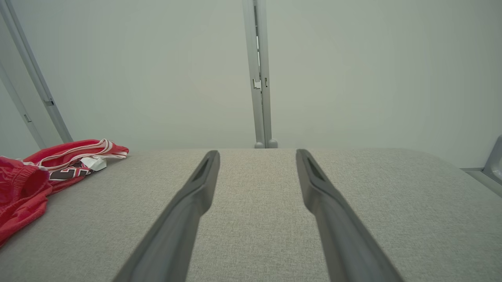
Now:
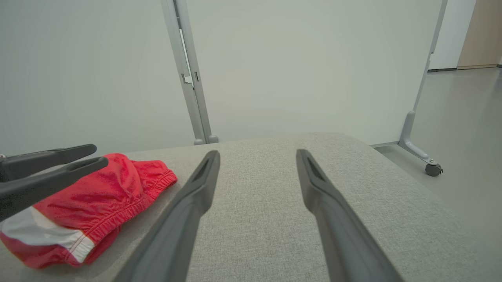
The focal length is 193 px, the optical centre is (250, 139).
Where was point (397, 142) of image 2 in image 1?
[482, 169]
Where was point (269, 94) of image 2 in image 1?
[337, 103]
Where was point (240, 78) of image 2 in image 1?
[308, 85]
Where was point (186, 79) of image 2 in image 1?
[256, 84]
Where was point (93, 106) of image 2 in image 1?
[172, 104]
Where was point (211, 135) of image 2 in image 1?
[271, 140]
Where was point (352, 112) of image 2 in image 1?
[431, 130]
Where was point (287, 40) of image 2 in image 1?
[364, 49]
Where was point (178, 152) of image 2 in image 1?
[251, 154]
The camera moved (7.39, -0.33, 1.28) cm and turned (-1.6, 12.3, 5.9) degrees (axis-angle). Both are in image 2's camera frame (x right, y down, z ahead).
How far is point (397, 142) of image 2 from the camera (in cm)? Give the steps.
Match in image 1: (482, 169)
Lens distortion: too large to triangulate
Depth by eye ≈ 93.3 cm
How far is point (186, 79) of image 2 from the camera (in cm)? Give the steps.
Match in image 1: (256, 84)
Lens distortion: small
Without the rotation = (256, 84) rotated by (1.6, -12.3, -5.9) degrees = (208, 79)
Parallax in x = 208 − 186 = 22 px
Pixels from centre = 208 − 250 = -42 px
Depth = (focal length × move right − pixels from centre × move ahead) ÷ parallax = (193 × 7.39 − (-42) × 1.28) ÷ 22 = (1426.27 − (-53.76)) ÷ 22 = 1480.03 ÷ 22 = 67.3 cm
